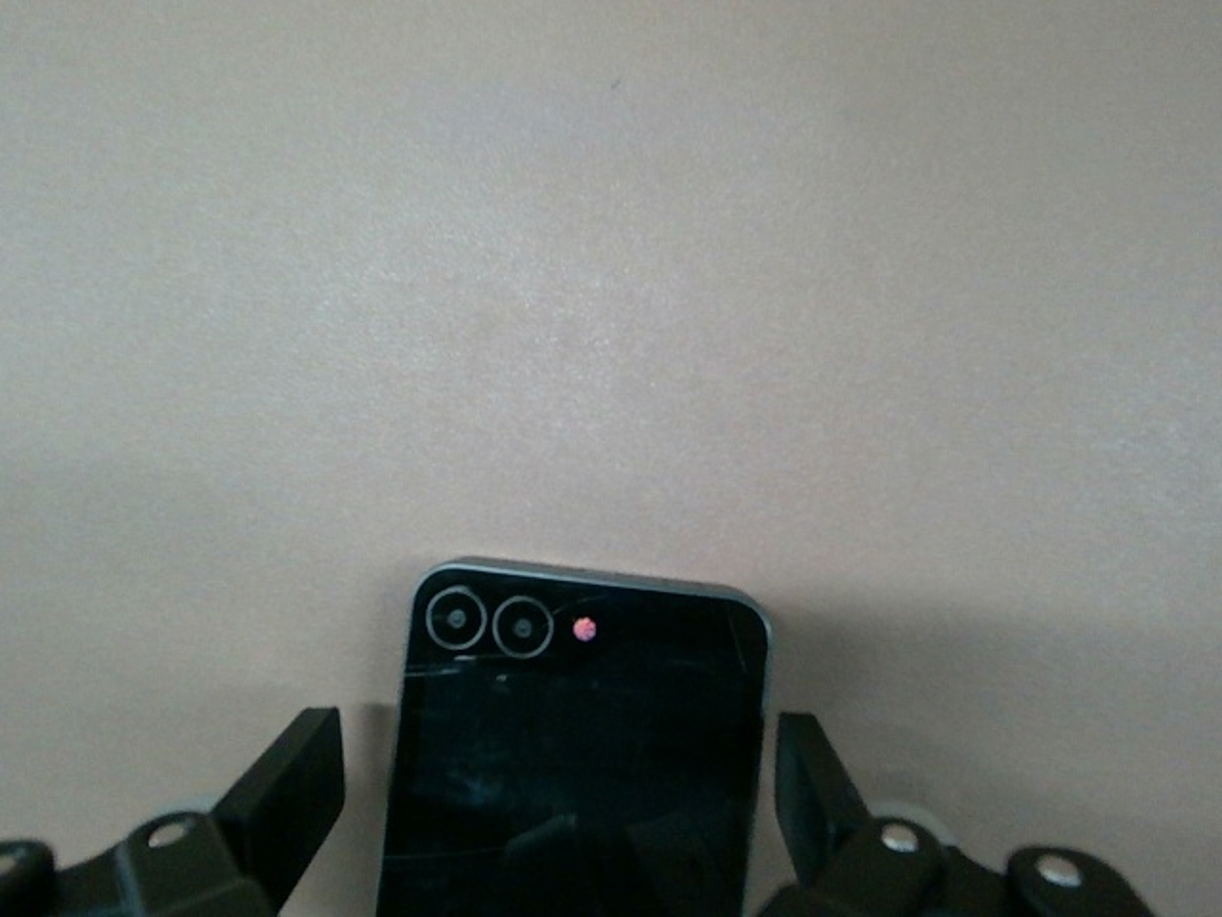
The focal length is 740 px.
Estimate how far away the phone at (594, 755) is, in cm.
14.6
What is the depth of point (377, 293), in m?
0.165
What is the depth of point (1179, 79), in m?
0.158
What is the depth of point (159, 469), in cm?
16.5
